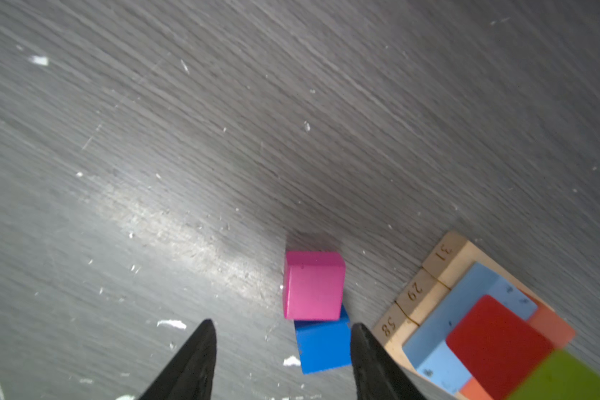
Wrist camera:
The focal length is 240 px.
Looking through the camera, which side of the lime green block at x=563, y=385 does the magenta cube at x=314, y=270 sit on, left or right? Format: JSON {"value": "left"}
If the image is given a quarter turn clockwise, would the lime green block at x=563, y=385 end up above or below the magenta cube at x=314, y=270? Format: JSON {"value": "below"}
The arm must reach the tan block at x=424, y=292, starting from the dark blue cube at x=324, y=339; which direction across the image is that, right or left? Format: JSON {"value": "right"}
Would the lens need a longer focus distance for the lime green block at x=563, y=385 than for the dark blue cube at x=324, y=339? Format: JSON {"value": "no"}
Which way, left or right in the camera view, would the dark blue cube at x=324, y=339 need to slide to close the horizontal gap with the tan block at x=424, y=292? Format: JSON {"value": "right"}
If a portrait-mode effect kept the foreground crisp and blurred the background, which of the tan block at x=424, y=292 or the lime green block at x=563, y=385 would end up blurrier? Format: JSON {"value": "the tan block"}
